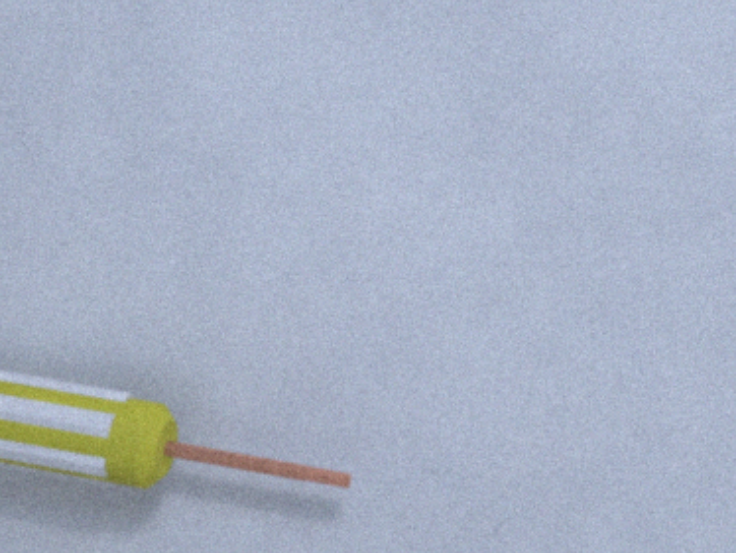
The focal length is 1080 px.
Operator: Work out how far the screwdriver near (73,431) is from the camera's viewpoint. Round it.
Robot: 24 centimeters
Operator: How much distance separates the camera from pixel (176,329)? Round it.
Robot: 25 centimeters
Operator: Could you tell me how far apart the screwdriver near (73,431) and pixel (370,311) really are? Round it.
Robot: 7 centimeters
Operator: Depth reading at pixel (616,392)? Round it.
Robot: 23 centimeters
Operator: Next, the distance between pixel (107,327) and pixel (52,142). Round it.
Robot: 4 centimeters
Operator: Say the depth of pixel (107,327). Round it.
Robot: 26 centimeters
